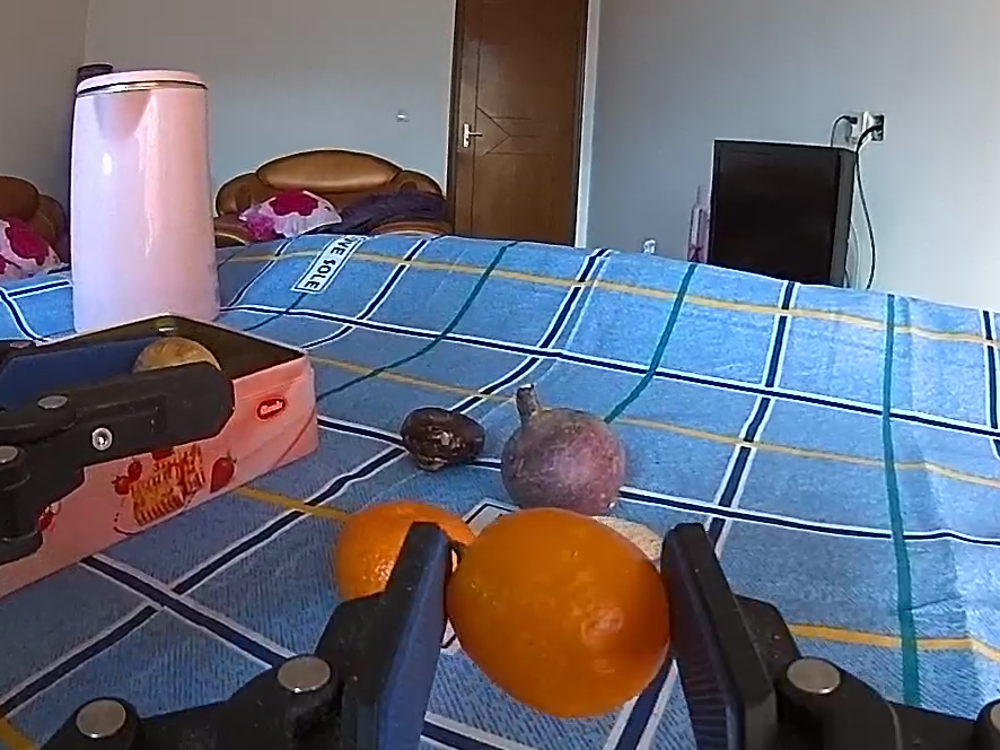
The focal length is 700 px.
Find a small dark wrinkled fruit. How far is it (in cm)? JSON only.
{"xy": [439, 438], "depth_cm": 30.8}
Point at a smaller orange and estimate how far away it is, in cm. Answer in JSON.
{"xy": [370, 540], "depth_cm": 20.3}
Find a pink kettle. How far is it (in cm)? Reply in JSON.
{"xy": [145, 244], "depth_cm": 47.9}
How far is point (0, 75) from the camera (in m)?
2.70
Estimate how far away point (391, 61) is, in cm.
406.0
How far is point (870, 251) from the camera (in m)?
1.68
